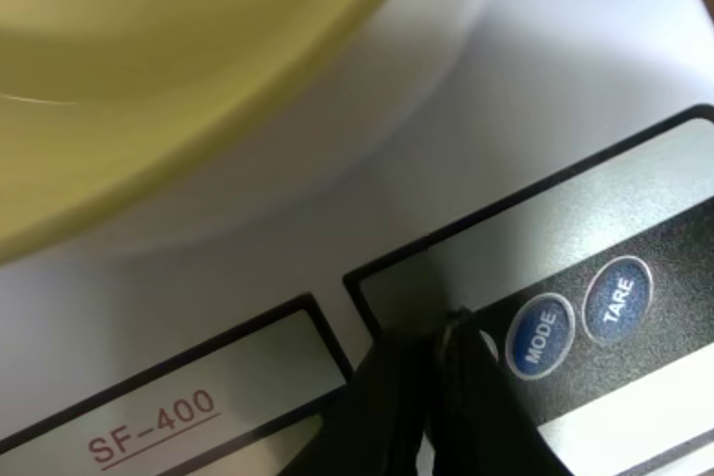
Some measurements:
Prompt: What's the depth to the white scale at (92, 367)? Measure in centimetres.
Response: Maybe 9.6 cm.

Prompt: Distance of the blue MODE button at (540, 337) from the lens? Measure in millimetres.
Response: 99 mm, roughly.

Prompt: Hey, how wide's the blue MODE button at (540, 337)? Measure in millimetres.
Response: 14 mm

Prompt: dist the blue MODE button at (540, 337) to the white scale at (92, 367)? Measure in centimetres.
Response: Somewhere around 7.4 cm.

